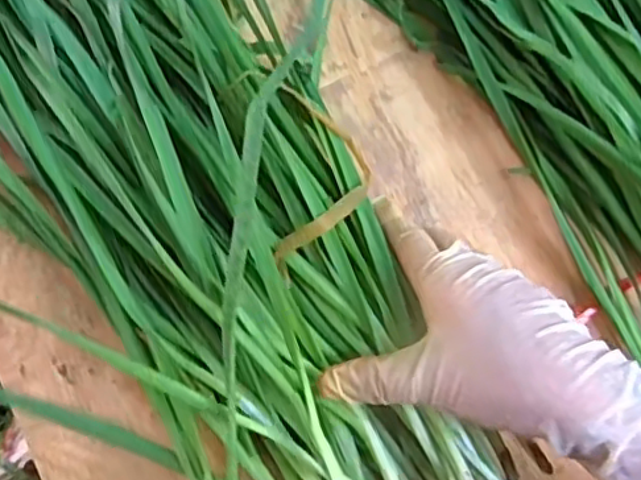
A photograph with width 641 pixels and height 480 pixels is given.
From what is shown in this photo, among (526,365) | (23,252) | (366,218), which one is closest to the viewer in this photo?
(526,365)

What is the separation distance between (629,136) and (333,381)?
208 millimetres

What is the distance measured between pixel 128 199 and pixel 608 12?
0.941ft

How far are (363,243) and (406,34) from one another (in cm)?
16.5

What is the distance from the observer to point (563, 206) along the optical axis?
1.410ft

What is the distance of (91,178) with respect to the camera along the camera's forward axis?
0.374m

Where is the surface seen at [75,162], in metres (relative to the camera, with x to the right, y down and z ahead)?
(-0.123, -0.039, 0.378)

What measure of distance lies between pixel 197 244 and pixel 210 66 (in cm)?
10.0

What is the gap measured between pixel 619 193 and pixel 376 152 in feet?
0.447

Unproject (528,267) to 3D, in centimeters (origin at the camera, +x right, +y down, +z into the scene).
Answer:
(11.7, 1.5, 42.5)

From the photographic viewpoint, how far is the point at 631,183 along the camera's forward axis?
1.341ft

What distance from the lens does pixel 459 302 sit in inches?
12.85

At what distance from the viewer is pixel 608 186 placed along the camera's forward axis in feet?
1.375

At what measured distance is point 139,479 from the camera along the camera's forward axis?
0.378m

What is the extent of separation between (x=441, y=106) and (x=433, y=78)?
0.063 feet

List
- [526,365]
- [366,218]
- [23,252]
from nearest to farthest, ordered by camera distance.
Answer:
1. [526,365]
2. [366,218]
3. [23,252]

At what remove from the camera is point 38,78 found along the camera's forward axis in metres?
0.393

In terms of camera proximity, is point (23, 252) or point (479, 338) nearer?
point (479, 338)

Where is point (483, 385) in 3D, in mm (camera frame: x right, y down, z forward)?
(66, 59, 309)

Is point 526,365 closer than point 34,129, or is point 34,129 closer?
point 526,365

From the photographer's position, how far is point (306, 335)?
35.2cm

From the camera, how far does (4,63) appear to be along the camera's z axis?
0.397 meters

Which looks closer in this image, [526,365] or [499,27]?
[526,365]
